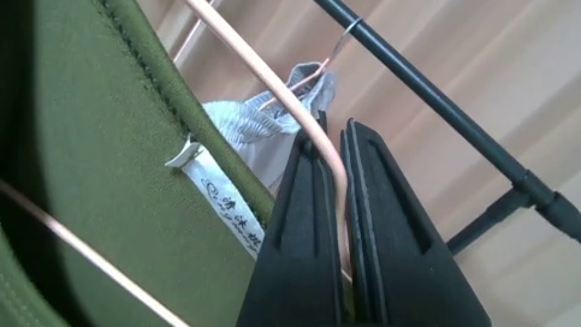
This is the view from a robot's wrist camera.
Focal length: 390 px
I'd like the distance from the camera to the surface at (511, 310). The depth is 75.3 centimeters.
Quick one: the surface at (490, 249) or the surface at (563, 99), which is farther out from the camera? Looks like the surface at (490, 249).
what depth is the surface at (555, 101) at Roughly 58.3 centimeters from the viewpoint.
